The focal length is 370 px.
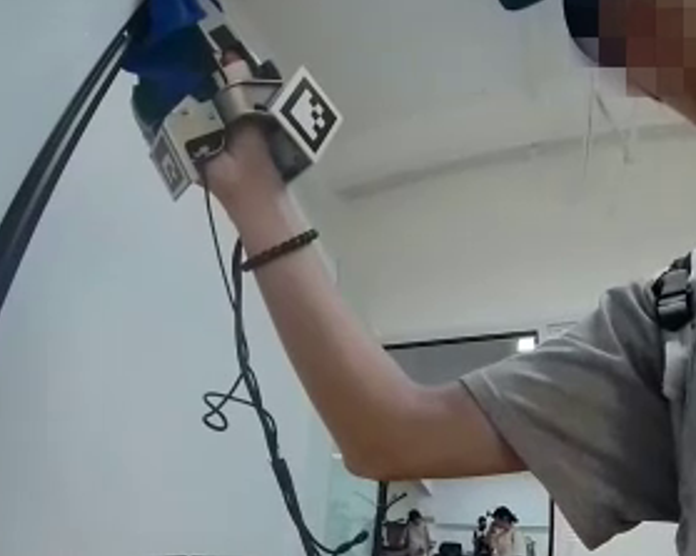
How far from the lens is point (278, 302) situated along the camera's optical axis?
14.34 inches

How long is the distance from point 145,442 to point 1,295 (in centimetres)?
57.1

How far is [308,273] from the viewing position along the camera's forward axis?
0.366 m

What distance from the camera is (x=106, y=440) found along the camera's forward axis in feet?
1.570

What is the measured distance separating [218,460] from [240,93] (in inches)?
29.87

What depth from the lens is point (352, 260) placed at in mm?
2651

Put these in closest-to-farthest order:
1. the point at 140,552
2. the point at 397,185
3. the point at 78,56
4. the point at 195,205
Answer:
the point at 140,552 → the point at 78,56 → the point at 195,205 → the point at 397,185

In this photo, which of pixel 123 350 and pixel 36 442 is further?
pixel 123 350

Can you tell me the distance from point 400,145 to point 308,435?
1933mm

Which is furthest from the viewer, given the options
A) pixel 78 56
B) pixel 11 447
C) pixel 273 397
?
pixel 273 397

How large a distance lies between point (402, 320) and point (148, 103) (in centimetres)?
217.4

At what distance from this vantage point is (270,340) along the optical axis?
118.3cm

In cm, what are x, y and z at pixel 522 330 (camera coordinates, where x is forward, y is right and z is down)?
(221.7, 99.6, 25.9)

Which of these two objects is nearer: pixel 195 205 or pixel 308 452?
pixel 195 205

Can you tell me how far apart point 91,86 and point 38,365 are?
42.0 centimetres

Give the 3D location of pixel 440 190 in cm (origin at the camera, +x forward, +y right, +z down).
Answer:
(271.7, 62.3, -58.5)

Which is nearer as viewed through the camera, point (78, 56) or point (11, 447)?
point (11, 447)

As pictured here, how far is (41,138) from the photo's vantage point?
0.500 metres

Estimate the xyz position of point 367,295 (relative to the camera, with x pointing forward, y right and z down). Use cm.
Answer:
(251.2, 12.8, 10.9)

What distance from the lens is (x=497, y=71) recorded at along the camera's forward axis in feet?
7.110

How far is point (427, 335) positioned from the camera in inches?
91.33

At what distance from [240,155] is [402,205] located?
2488 mm

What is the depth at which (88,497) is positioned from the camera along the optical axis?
414 mm
